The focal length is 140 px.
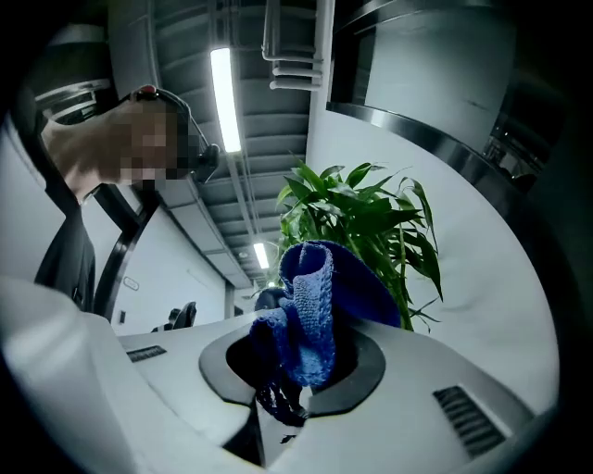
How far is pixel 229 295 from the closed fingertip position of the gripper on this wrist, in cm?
528.2

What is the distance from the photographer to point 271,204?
8.955 ft

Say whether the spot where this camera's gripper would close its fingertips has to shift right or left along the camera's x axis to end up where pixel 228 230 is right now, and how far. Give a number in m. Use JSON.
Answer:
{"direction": "left", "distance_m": 1.587}

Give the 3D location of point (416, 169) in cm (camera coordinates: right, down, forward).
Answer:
(49.9, -27.9, 45.4)

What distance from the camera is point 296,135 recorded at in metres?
1.814

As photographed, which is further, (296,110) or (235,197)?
(235,197)

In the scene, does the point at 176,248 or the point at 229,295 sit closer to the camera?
the point at 176,248

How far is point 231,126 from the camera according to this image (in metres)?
1.310

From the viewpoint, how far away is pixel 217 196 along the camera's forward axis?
2321mm

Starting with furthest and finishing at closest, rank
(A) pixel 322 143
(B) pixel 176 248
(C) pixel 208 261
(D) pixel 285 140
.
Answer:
(C) pixel 208 261, (B) pixel 176 248, (D) pixel 285 140, (A) pixel 322 143

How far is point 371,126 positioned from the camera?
63.4 centimetres

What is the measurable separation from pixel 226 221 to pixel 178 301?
1924 mm

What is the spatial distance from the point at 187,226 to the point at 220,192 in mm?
896

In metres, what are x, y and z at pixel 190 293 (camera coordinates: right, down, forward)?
(-2.413, 1.285, 2.581)

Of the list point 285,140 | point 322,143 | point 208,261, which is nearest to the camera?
point 322,143

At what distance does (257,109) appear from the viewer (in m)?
1.430

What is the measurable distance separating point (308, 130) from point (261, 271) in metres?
4.434

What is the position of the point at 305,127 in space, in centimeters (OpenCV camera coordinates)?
(10.9, -157.9, 173.9)

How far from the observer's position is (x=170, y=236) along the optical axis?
228.8cm

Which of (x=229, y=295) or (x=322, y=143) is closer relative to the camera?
(x=322, y=143)

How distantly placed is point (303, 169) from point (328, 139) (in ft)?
3.718

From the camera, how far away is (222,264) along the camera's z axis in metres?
3.437

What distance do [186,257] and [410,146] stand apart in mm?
3899

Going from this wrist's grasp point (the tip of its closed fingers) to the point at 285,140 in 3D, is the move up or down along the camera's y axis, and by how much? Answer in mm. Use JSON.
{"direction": "up", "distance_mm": 1474}

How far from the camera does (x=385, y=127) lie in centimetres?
48.7

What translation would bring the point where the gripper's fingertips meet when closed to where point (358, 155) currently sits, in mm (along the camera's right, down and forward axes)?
(423, -606, 744)

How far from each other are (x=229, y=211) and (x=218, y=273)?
8.570 feet
